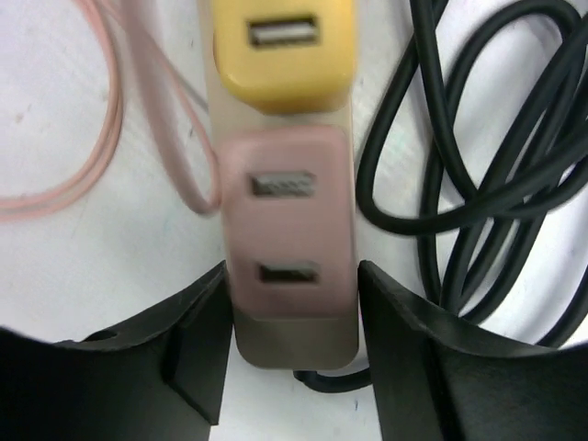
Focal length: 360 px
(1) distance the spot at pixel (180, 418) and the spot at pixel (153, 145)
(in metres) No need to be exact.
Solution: 0.11 meters.
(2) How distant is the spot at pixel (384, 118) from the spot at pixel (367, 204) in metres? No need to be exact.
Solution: 0.03 meters.
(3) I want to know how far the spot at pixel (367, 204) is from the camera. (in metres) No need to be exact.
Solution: 0.15 meters.
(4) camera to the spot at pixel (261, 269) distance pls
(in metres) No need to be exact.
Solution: 0.12 meters.
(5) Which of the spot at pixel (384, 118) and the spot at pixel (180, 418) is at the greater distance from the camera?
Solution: The spot at pixel (384, 118).
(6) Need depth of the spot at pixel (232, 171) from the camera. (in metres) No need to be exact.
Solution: 0.11 meters.
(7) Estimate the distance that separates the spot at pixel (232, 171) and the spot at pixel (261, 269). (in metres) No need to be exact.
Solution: 0.03 meters.
